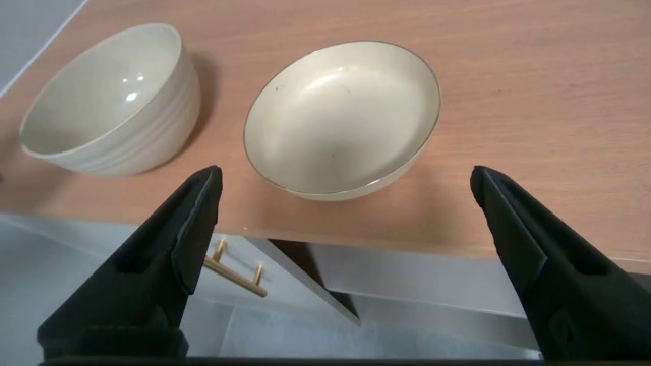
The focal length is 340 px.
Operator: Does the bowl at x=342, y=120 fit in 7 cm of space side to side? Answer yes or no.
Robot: no
